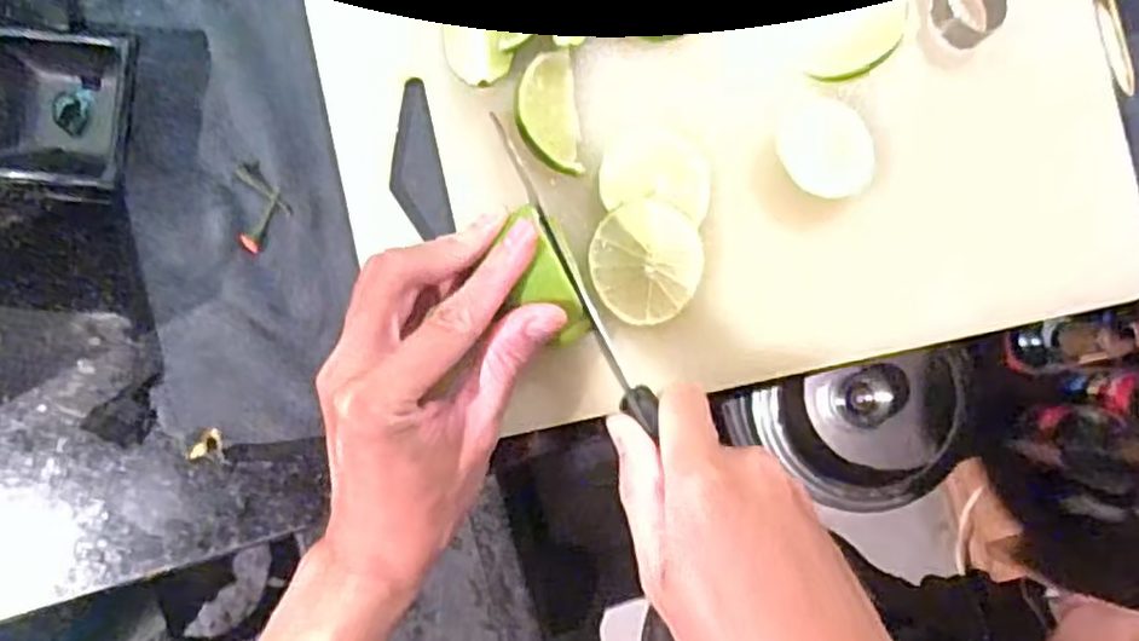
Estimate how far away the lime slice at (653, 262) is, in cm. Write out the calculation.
Edge pixels: (645, 198), (644, 326)
Physical size ~ 5.6 cm
Size in pixels = sqrt((645 - 644)**2 + (326 - 198)**2) = 128 px
Focal length ~ 810 px
Distance = focal length * physical size / size in pixels = 810 * 5.6 / 128 = 35.4 cm
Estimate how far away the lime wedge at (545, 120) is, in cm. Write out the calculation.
Edge pixels: (550, 51), (566, 174)
Physical size ~ 5.4 cm
Size in pixels = sqrt((566 - 550)**2 + (174 - 51)**2) = 124 px
Distance = focal length * physical size / size in pixels = 810 * 5.4 / 124 = 35.3 cm
